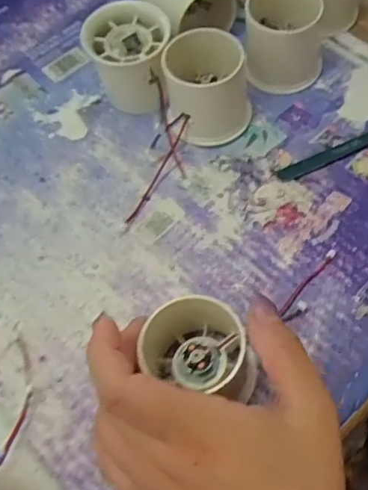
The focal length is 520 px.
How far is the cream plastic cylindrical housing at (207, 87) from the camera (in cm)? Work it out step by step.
Opposite edges: (206, 28), (206, 147)
Physical span: about 7.9 cm
Span in pixels = 147 - 28 = 119 px
Depth = focal length * physical span / span in pixels = 520 * 7.9 / 119 = 34.5 cm
